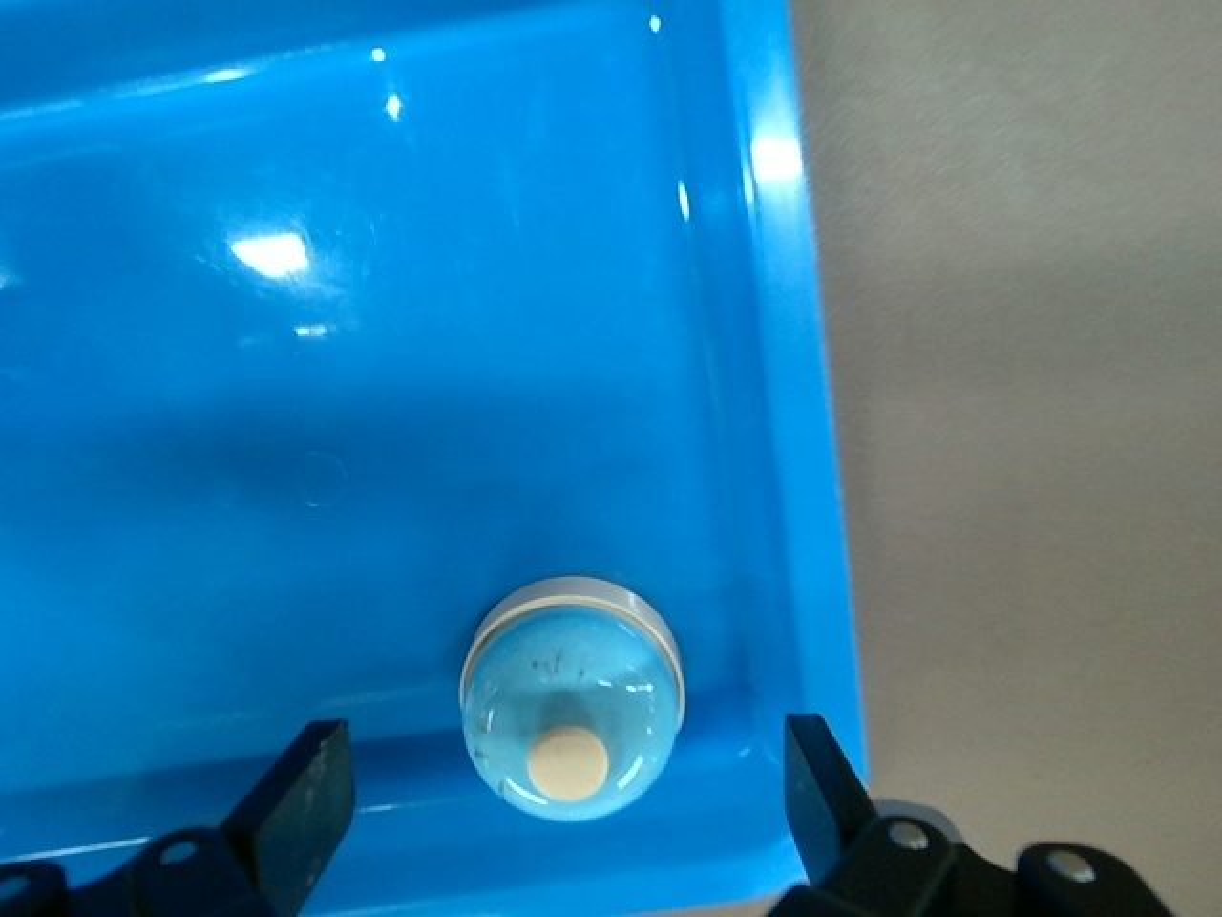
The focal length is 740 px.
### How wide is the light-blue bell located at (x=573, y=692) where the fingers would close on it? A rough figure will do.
Approx. 6 centimeters

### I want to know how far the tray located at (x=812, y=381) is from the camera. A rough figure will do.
Approx. 17 centimeters

